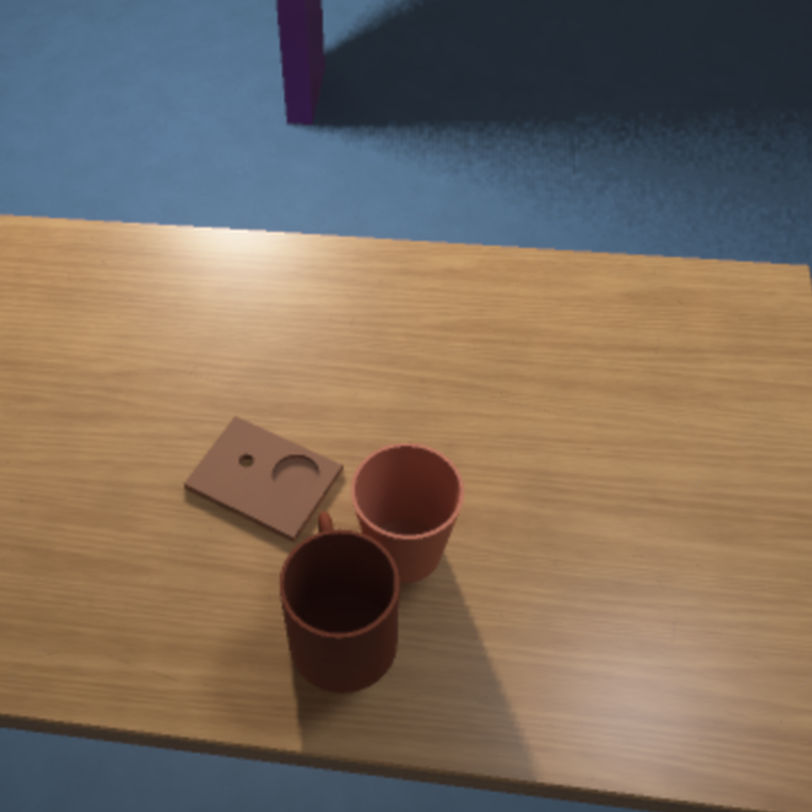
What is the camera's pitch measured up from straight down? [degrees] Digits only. 36
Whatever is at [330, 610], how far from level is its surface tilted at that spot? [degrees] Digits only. 1
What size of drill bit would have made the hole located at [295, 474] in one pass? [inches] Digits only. 1.7
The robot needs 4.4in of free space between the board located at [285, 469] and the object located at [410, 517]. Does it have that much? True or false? false
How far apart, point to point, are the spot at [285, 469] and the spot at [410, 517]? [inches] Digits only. 4.8
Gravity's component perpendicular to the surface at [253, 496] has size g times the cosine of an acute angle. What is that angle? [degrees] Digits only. 0
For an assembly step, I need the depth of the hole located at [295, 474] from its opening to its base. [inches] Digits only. 0.2
